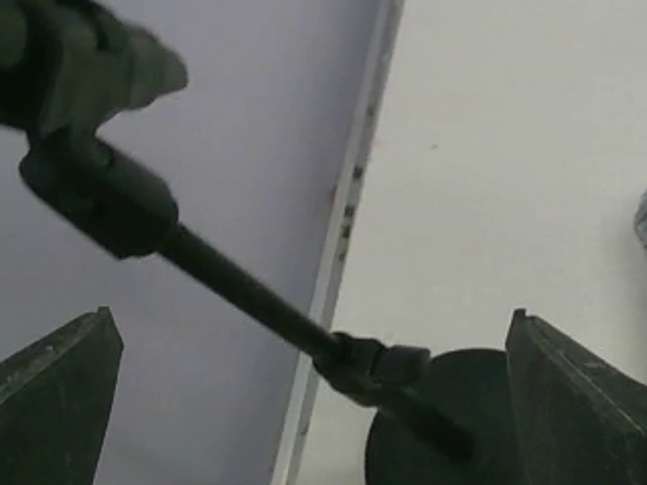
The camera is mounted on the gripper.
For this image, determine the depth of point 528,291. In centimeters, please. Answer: ~44.7 centimeters
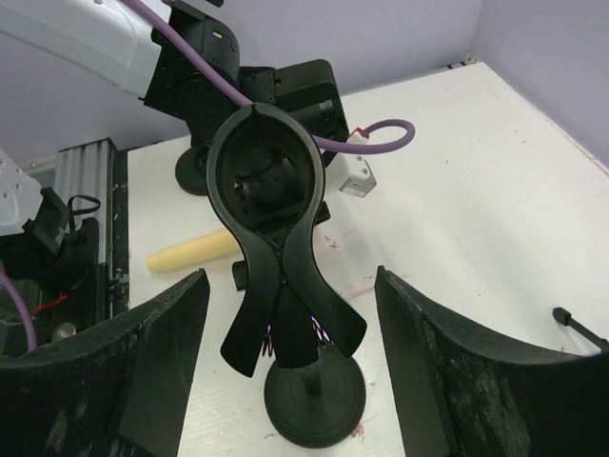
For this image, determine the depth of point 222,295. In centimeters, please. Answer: ~48.6 centimeters
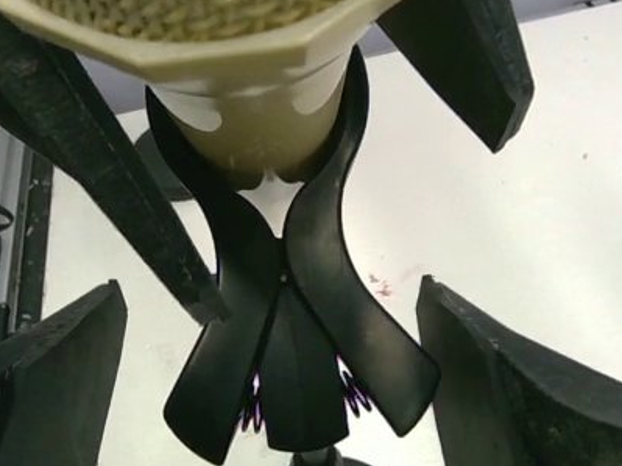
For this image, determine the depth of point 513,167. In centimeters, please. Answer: ~56.7 centimeters
